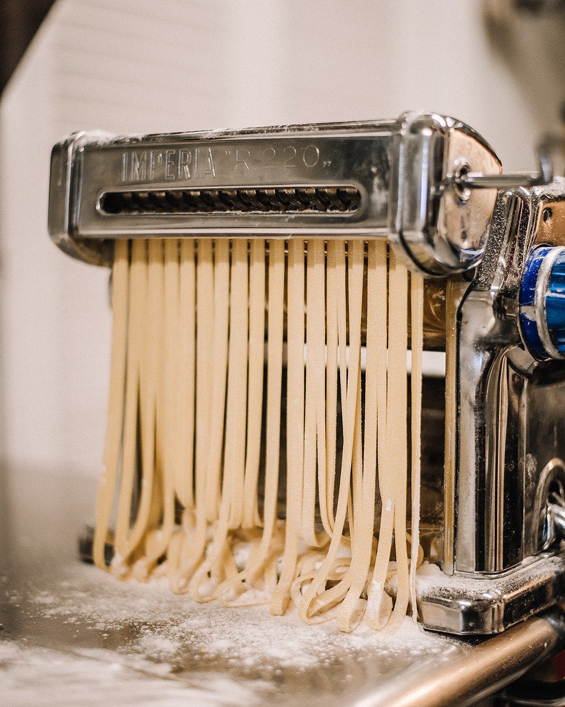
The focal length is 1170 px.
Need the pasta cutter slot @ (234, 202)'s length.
About 175 mm
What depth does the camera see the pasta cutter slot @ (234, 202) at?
About 787 mm
